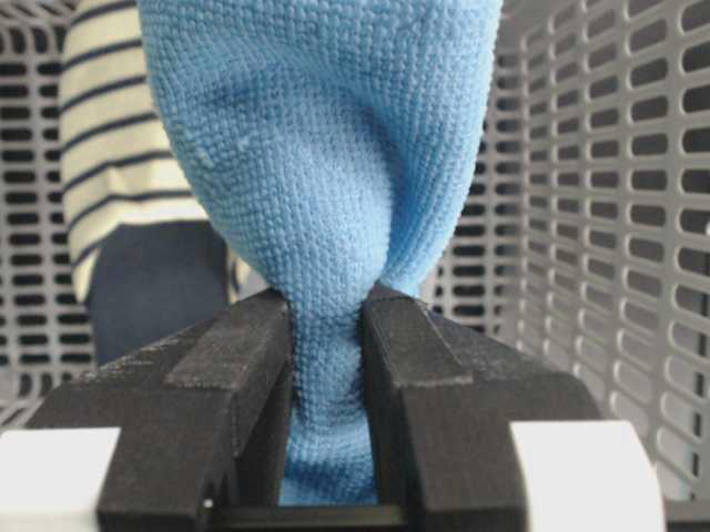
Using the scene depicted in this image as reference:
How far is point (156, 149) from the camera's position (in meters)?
0.354

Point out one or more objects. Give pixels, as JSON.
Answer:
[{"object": "shopping basket", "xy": [621, 198]}, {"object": "blue cloth", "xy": [322, 165]}]
